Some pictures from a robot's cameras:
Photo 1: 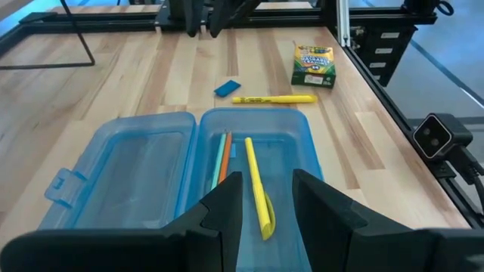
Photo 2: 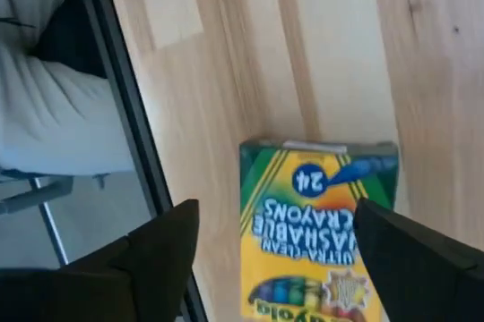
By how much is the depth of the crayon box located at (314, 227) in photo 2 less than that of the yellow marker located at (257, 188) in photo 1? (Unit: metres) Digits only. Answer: 0.149
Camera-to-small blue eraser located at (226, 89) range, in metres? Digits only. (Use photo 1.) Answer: 0.424
